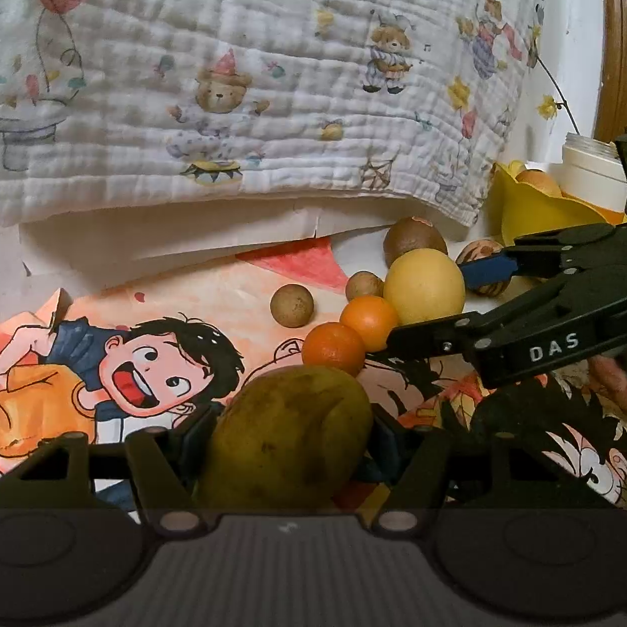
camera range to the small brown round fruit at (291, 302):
0.226 meters
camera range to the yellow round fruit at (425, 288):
0.214 meters
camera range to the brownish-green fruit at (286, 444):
0.110 meters
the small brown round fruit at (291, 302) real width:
0.027 meters
